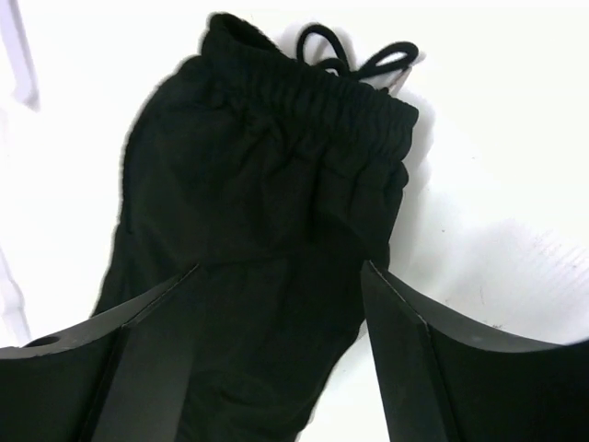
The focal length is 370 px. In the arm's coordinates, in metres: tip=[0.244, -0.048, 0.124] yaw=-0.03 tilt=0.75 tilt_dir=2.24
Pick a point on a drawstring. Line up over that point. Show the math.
Drawstring: pixel (341, 50)
Where the gripper would land: (344, 227)
Error right in the image ≈ -0.017 m
Error up in the image ≈ 0.093 m
Image right, in the arm's axes = (cos(yaw), sin(yaw)) = (cos(-0.03), sin(-0.03)) = (1.000, -0.030)
Image up, in the arm's axes = (-sin(yaw), cos(yaw)) = (0.030, 1.000)
Move = error right * image right + error up * image up = -0.017 * (1.000, -0.030) + 0.093 * (0.030, 1.000) = (-0.014, 0.094) m
New position = tip + move = (0.244, -0.048) + (-0.014, 0.094) = (0.230, 0.046) m
Length of the move = sqrt((-0.014)^2 + 0.094^2) = 0.095 m
Lined up before the move (within 0.02 m)? 0.095 >= 0.02, so no
